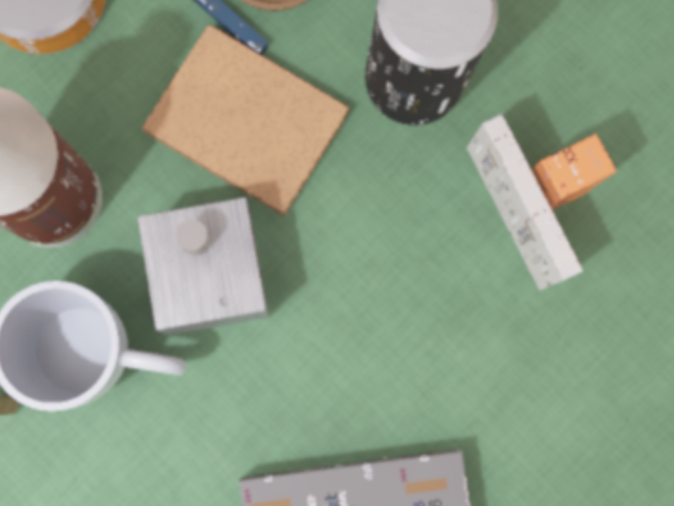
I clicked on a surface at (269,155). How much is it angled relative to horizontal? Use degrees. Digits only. 0
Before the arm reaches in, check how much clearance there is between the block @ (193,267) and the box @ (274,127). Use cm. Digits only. 1.0
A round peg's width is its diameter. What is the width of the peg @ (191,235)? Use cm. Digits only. 1.8
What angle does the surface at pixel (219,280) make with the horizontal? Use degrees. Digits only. 0
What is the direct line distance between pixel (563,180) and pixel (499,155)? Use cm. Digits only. 4.1
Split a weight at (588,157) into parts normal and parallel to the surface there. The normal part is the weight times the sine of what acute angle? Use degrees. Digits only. 90
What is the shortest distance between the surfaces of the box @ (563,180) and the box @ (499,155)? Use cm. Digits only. 0.6
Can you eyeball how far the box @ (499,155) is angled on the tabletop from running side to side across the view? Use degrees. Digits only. 64
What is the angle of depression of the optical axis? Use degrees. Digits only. 81
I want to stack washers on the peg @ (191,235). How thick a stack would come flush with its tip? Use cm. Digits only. 2.3
